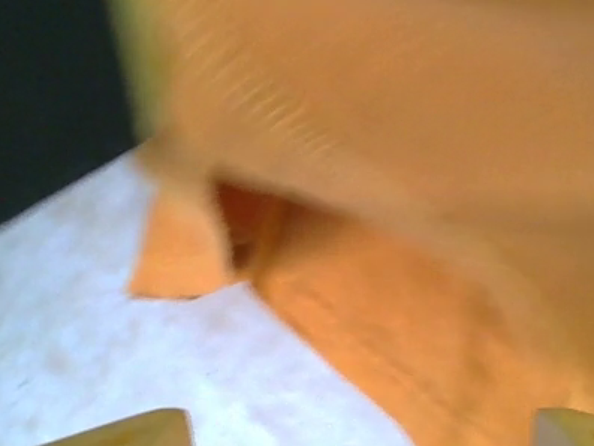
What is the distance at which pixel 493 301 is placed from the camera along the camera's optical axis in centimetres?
24.1

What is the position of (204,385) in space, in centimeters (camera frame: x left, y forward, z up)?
(4.8, 31.3, -8.4)

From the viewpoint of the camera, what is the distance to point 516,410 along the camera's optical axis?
0.223 m

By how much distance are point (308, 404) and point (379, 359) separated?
0.041 meters

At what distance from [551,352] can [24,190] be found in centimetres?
19.5

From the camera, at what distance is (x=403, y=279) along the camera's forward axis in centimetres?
26.8

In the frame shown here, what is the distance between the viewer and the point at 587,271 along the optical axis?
220 millimetres

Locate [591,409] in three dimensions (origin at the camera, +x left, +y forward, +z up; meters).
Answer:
(-0.109, 0.208, -0.069)

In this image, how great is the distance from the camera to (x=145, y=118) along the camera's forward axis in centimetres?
11.0

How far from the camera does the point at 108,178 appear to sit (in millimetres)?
416

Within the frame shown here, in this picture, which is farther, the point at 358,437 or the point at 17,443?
the point at 17,443

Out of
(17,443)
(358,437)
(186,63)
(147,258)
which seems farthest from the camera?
(17,443)

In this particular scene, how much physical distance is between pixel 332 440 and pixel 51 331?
218 millimetres

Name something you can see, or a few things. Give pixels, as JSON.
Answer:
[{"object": "t-shirt", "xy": [554, 210]}]

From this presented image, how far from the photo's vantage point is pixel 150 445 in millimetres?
81

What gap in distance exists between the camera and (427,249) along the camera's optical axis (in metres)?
0.260

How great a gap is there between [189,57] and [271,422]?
0.678ft
